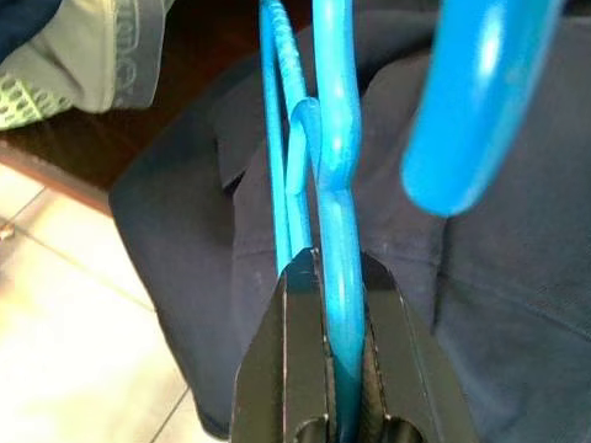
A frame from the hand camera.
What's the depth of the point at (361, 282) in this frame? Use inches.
3.1 in.
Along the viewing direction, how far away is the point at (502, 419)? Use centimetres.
Close to 16.5 cm.
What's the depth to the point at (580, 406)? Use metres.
Somewhere near 0.153 m.
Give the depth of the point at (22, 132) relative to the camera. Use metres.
That's 0.297 m.
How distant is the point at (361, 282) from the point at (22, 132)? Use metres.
About 0.287 m, straight-line.
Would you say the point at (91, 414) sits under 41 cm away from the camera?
Nope.
